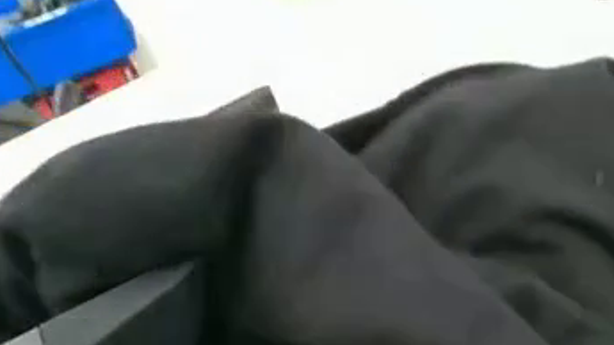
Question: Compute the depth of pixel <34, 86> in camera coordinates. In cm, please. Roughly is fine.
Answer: 199cm.

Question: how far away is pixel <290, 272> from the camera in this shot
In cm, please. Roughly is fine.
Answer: 10cm.

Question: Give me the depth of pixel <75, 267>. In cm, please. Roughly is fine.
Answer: 10cm.

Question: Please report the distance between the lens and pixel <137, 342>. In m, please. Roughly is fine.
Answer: 0.08m.

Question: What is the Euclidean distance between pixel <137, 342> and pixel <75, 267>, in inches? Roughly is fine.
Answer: 1in.

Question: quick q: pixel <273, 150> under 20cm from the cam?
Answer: Yes.

